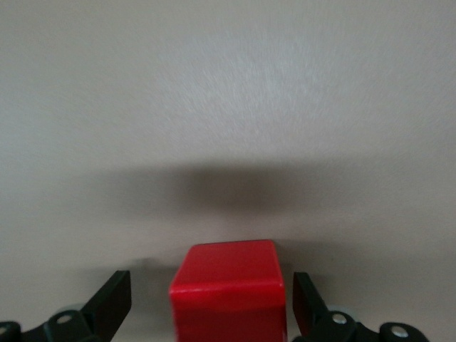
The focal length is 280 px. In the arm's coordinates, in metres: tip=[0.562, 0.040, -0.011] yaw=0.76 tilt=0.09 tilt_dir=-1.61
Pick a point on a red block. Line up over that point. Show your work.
Red block: at (231, 289)
Going straight down, the gripper lands at: (212, 278)
Gap right in the image ≈ 0.014 m
Gap up in the image ≈ 0.022 m (measured parallel to the ground, though from here the point appears below the landing spot)
Image right, in the arm's axes = (cos(yaw), sin(yaw)) = (cos(0.76), sin(0.76)) = (0.725, 0.689)
Image up, in the arm's axes = (-sin(yaw), cos(yaw)) = (-0.689, 0.725)
Move = gap right · image right + gap up · image up = 0.014 · (0.725, 0.689) + 0.022 · (-0.689, 0.725) = (-0.005, 0.026) m
New position = tip + move = (0.562, 0.040) + (-0.005, 0.026) = (0.557, 0.066) m
Length of the move = √((-0.005)² + 0.026²) = 0.026 m
Lined up already (within 0.02 m)? 0.026 ≥ 0.02, so no
